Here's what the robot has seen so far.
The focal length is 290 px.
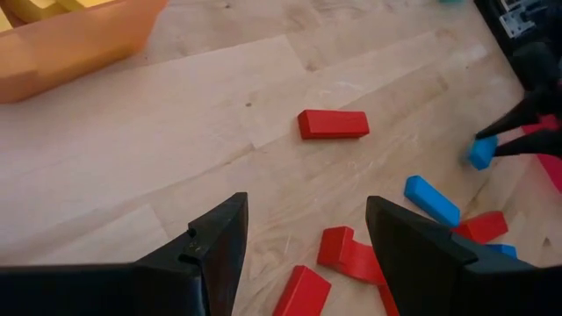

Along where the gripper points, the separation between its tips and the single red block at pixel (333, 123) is 173 millimeters.
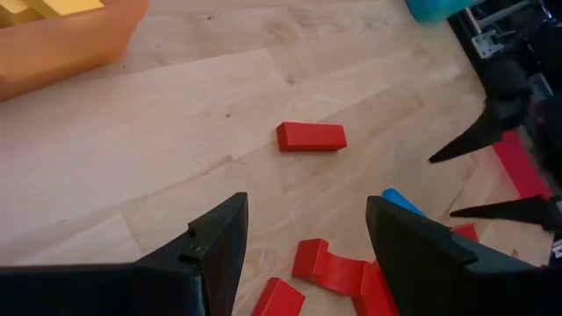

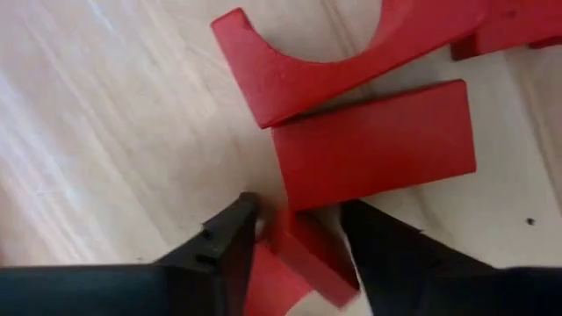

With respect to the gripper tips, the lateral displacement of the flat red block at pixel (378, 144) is 14 millimeters right.
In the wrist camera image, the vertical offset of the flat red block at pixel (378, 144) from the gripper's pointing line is 35 millimeters up.
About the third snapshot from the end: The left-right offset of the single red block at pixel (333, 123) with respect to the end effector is 37 millimeters right.
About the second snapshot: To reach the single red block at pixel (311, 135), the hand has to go right.
